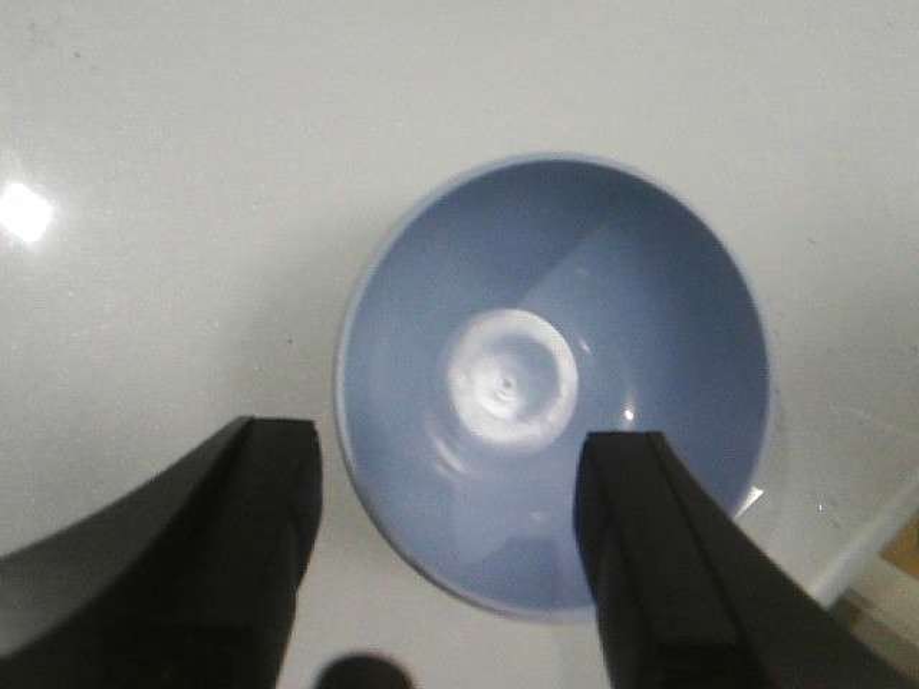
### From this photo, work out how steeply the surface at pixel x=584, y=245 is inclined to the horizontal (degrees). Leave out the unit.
58

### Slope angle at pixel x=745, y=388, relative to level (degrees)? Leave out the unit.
59

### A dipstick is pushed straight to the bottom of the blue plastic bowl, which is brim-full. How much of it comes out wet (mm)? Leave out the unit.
70

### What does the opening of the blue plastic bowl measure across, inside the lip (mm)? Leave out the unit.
125

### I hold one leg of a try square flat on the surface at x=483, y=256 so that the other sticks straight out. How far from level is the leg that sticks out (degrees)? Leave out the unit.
41

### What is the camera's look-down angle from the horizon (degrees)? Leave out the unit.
82

